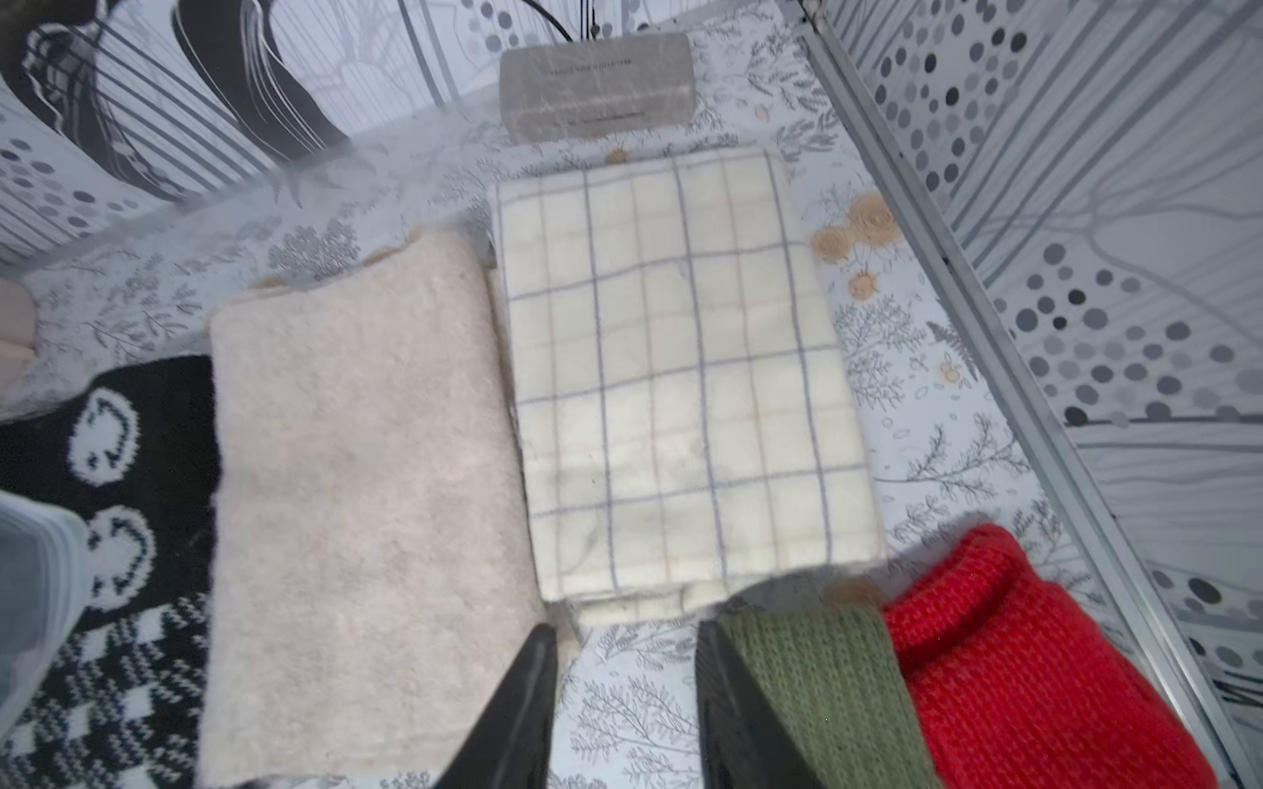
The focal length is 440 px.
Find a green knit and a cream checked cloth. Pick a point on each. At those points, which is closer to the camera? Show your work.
Green knit: pixel (822, 664), depth ≈ 22.7 cm
Cream checked cloth: pixel (694, 458), depth ≈ 26.5 cm
Compare the depths: 22.7 < 26.5
Closer: green knit
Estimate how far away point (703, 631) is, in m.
0.09
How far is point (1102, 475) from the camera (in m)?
0.32
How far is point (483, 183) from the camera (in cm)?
38.2
